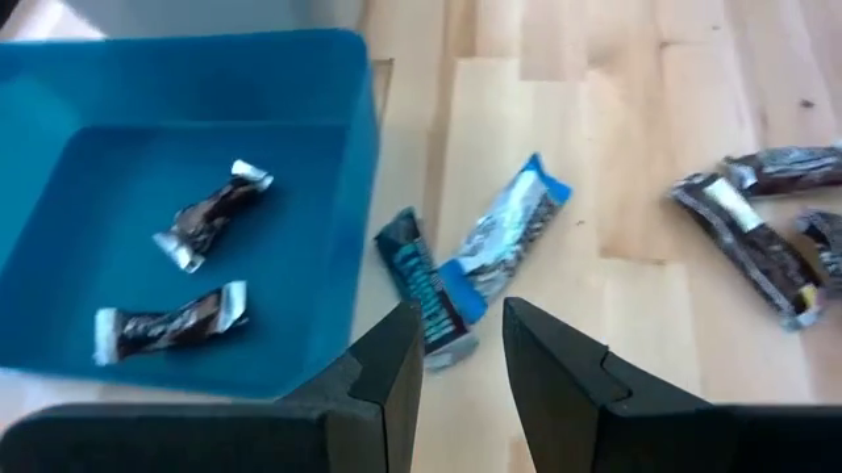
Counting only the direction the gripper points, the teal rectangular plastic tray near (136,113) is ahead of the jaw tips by 210 millimeters.
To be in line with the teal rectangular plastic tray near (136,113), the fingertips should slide 212 millimeters left.
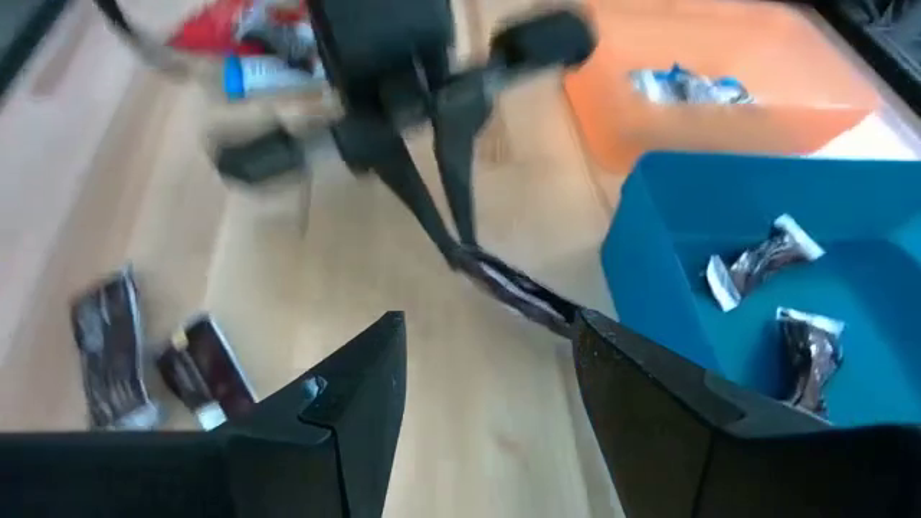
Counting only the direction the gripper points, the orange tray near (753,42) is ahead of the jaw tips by 328 millimeters.
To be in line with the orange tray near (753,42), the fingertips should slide 234 millimeters right.
